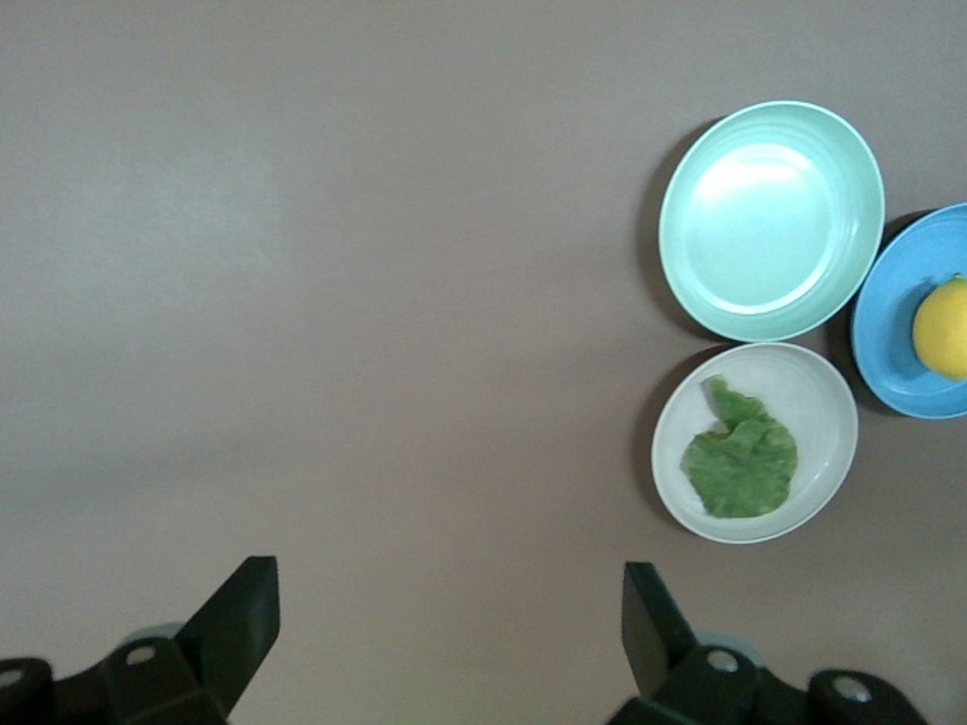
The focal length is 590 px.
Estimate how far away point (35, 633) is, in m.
0.54
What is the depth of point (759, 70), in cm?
48.4
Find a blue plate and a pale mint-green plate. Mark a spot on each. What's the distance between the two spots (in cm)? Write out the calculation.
Blue plate: pixel (925, 256), depth ≈ 52.5 cm
Pale mint-green plate: pixel (771, 230), depth ≈ 50.8 cm
Gap across the image ≈ 15.0 cm
Depth gap = 52.5 − 50.8 = 1.7 cm
Total distance = √(gap across the image² + depth gap²) = √(15.0² + 1.7²) = 15.1 cm
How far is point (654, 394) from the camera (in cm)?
54.4
